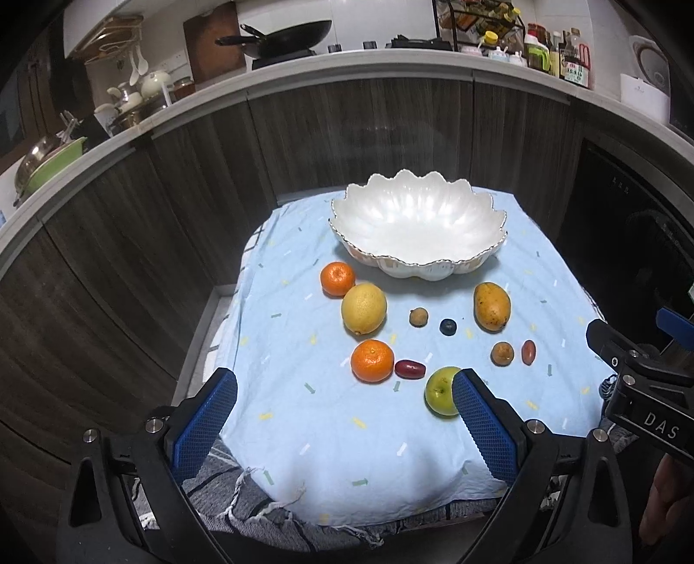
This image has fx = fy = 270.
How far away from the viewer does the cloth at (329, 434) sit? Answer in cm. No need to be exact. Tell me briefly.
Somewhere near 24 cm.
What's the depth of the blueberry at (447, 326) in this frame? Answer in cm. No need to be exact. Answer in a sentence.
The camera is 30 cm from the blueberry at (447, 326).
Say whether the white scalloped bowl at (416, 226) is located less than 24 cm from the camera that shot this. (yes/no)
No
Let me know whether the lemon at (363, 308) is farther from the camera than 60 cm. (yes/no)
No
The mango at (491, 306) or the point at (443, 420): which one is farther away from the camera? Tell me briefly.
The mango at (491, 306), I'd say.
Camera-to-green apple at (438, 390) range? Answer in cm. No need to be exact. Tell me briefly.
23 cm.
